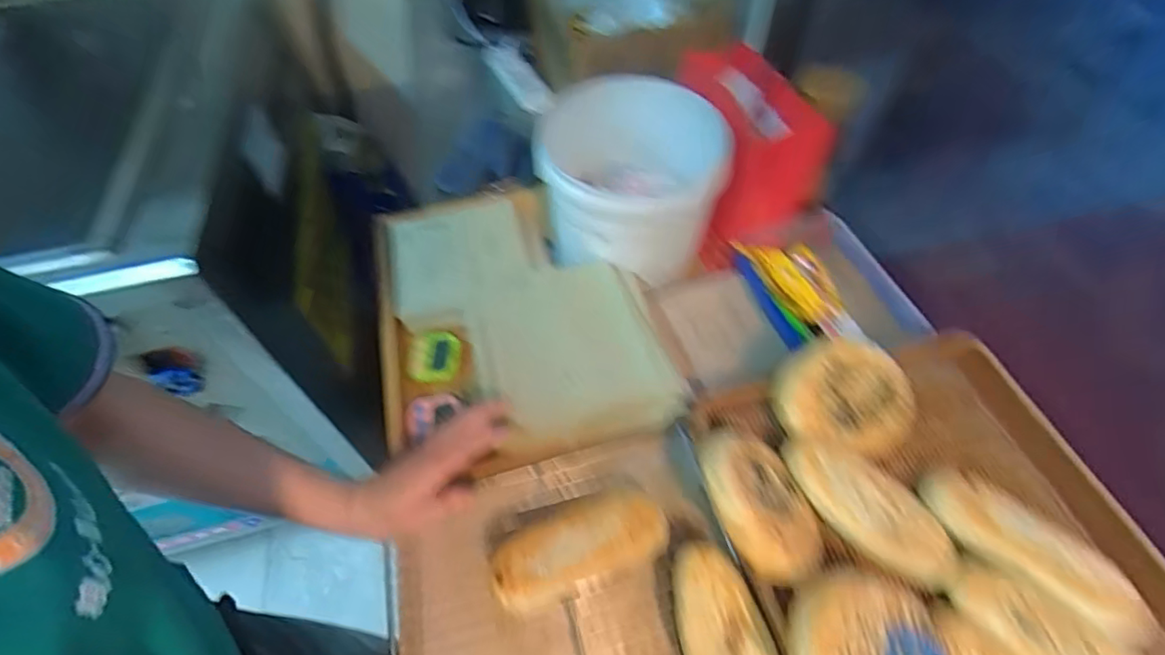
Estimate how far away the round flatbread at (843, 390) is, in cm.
49.2
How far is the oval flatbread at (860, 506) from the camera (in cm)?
45.1
